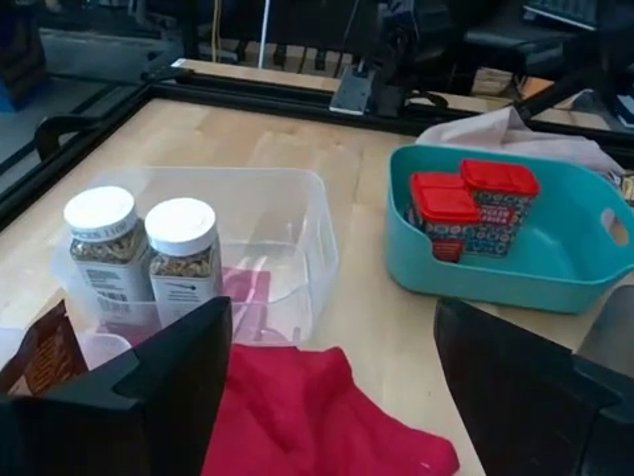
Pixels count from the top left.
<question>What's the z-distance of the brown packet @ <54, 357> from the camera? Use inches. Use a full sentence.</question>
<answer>The distance between the lens and the brown packet @ <54, 357> is 7.9 inches.</answer>
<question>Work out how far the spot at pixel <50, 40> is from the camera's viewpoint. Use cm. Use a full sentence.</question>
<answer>In camera coordinates, the spot at pixel <50, 40> has a depth of 338.8 centimetres.</answer>
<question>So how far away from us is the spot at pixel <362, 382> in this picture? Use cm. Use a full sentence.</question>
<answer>The distance from the camera to the spot at pixel <362, 382> is 32.2 centimetres.</answer>
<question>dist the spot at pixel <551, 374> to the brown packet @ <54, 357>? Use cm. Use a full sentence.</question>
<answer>The spot at pixel <551, 374> and the brown packet @ <54, 357> are 21.7 centimetres apart.</answer>
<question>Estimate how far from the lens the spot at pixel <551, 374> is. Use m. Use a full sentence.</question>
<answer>The spot at pixel <551, 374> has a depth from the camera of 0.068 metres.</answer>
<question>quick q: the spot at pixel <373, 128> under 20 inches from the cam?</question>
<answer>no</answer>
